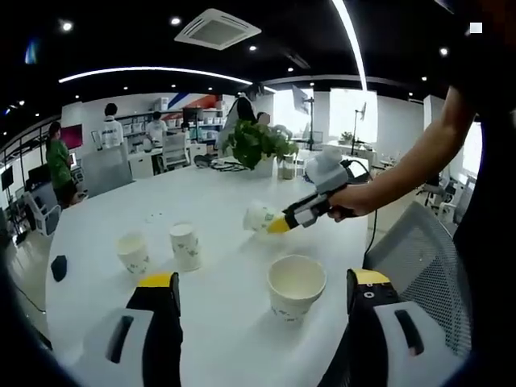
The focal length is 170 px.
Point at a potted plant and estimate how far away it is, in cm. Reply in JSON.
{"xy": [255, 144], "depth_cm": 78.7}
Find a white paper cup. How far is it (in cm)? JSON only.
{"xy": [296, 278], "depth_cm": 20.2}
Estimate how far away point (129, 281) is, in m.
0.236
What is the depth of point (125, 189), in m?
0.754
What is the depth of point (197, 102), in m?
5.534
